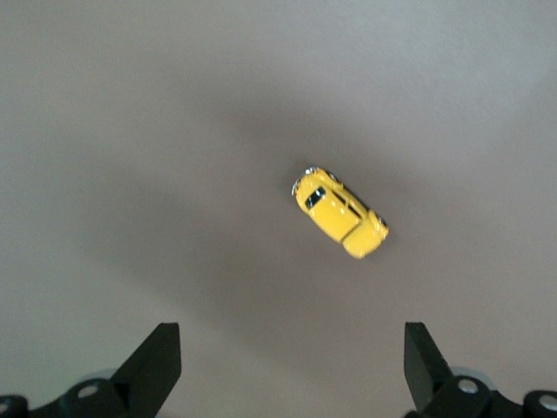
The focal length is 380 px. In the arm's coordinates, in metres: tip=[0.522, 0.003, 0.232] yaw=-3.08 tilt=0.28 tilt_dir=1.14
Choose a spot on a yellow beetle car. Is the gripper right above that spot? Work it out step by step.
Yellow beetle car: at (321, 196)
Where the gripper would land: (338, 169)
Gap right in the picture: about -0.014 m
Gap up in the picture: about -0.017 m
Picture right, in the arm's axes = (cos(yaw), sin(yaw)) = (cos(-3.08), sin(-3.08)) = (-0.998, -0.062)
Picture up, in the arm's axes = (-sin(yaw), cos(yaw)) = (0.062, -0.998)
Move = gap right * picture right + gap up * picture up = -0.014 * (-0.998, -0.062) + (-0.017) * (0.062, -0.998) = (0.013, 0.018) m
Goal = tip + move = (0.522, 0.003) + (0.013, 0.018) = (0.535, 0.021) m
Length of the move = sqrt(0.013^2 + 0.018^2) = 0.022 m
Lined up (within 0.02 m)? 0.022 >= 0.02, so no
